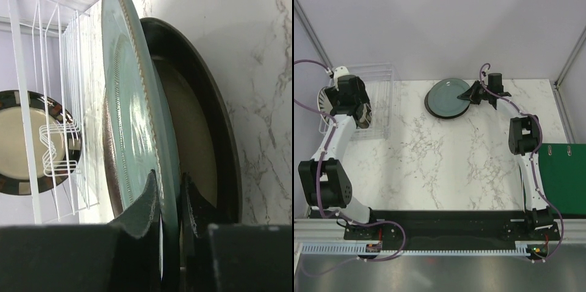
Question: State whether the grey-teal plate seen at 132,109 appears left or right of the gripper.
Answer: left

Question: remaining gripper advance to the grey-teal plate seen at 132,109?
Answer: approximately 8.2 centimetres

